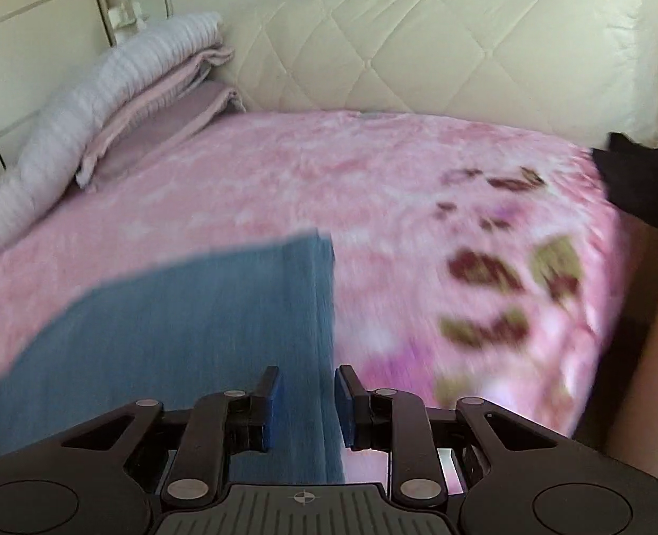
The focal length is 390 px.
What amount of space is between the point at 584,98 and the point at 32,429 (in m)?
0.649

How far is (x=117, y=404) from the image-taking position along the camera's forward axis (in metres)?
0.180

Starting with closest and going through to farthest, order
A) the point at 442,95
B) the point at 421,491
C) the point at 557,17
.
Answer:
the point at 421,491 → the point at 557,17 → the point at 442,95

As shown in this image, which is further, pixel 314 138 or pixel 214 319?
pixel 314 138

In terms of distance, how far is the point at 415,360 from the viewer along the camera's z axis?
0.231m

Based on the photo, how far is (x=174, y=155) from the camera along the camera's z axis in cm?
77.5

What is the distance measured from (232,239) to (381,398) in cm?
35.1

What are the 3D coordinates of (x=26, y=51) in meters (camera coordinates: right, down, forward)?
(-1.522, -1.138, 1.375)

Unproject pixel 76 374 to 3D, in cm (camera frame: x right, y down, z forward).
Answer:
(-15.2, 6.4, 20.0)

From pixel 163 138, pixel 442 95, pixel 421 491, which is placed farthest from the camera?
pixel 163 138

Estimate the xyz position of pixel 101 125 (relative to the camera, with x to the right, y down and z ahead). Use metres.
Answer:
(-0.471, -0.303, 0.698)

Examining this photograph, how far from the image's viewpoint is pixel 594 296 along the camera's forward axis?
26.3 cm

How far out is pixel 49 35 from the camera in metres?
1.432

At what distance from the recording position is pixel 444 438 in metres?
0.087

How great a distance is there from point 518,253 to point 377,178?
20.8cm

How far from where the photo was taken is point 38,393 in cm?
19.5

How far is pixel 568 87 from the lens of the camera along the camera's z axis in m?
0.421

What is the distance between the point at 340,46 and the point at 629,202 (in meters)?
0.549

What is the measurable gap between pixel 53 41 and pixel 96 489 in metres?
2.332

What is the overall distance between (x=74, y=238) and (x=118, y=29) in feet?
5.343

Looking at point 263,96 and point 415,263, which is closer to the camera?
point 415,263

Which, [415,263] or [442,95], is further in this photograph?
[442,95]

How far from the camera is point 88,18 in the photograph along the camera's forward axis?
1.552 m
